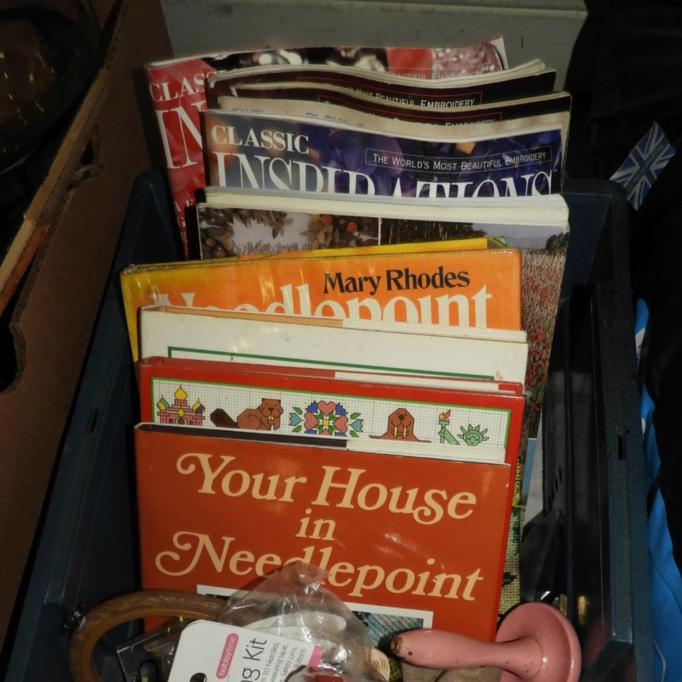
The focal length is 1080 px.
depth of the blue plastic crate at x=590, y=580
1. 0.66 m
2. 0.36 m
1.
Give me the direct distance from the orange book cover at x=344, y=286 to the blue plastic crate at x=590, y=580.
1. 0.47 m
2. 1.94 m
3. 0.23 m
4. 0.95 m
3.
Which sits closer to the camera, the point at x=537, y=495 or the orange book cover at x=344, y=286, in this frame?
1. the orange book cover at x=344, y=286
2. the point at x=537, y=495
1.
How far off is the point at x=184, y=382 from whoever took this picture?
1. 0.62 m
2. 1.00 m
1.
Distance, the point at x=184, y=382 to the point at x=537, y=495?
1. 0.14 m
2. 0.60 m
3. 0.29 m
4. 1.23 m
3.
